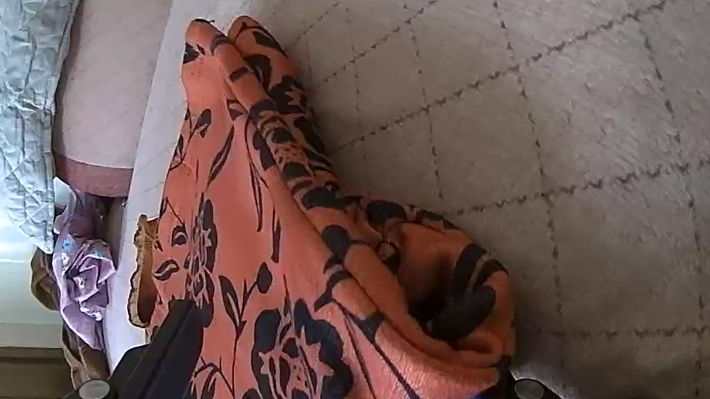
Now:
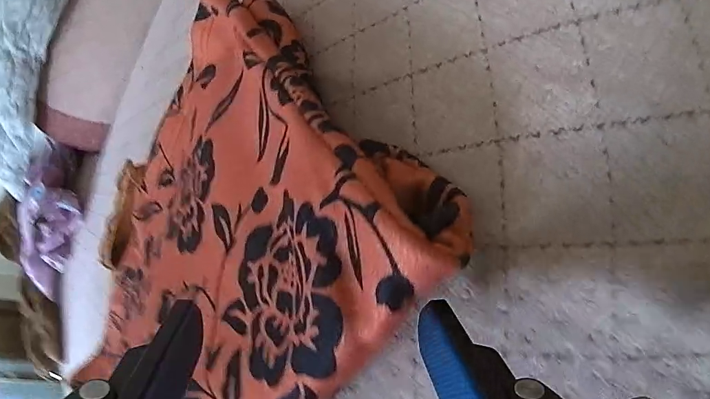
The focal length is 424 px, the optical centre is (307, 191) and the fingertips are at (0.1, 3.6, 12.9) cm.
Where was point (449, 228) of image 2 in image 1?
[482, 325]
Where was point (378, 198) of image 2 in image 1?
[380, 305]
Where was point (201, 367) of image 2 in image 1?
out of view
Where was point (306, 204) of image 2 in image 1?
[300, 301]
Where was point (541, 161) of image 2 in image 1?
[605, 221]
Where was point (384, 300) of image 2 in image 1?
out of view
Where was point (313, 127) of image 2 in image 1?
[297, 201]
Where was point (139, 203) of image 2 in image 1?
[156, 261]
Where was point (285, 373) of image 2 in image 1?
out of view
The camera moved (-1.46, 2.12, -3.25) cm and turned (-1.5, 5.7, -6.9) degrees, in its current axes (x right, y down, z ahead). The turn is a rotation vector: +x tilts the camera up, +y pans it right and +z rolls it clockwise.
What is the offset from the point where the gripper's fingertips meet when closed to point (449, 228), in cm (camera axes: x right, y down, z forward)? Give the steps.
Match in image 1: (482, 325)
Lens distortion: too large to triangulate
Estimated depth ≈ 12.1 cm
Right of the camera ≈ 4.2 cm
Down from the camera ≈ 1.1 cm
From the fingertips = (right, down, depth) - fingertips = (4.2, 1.1, 12.1) - (0.1, 3.6, 12.9) = (4.1, -2.5, -0.8) cm
If I closed now, would that point be between the fingertips? no
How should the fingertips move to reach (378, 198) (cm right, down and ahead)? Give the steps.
Match in image 1: (380, 305)
Lens distortion: small
Corrected for the turn = (380, 305) rotated by (1.5, -5.7, 6.9) degrees = (324, 297)
Parallax in y = 297 - 198 = 99 px
Pixels from centre = 297 - 191 = 106 px
Depth = (focal length × move down - pixels from centre × move ahead) / parallax = (424 × 2.12 - 106 × (-3.25)) / 99 = (898.88 - (-344.5)) / 99 = 1243.38 / 99 = 12.6 cm
Right of the camera = (x - centre x) × depth / focal length = (378 - 307) × 12.6 / 424 = 2.1 cm
Down from the camera = (y - centre y) × depth / focal length = (198 - 191) × 12.6 / 424 = 0.2 cm
From the fingertips = (right, down, depth) - fingertips = (2.1, 0.2, 12.6) - (0.1, 3.6, 12.9) = (2.0, -3.4, -0.3) cm
If I closed now, would that point be between the fingertips? no
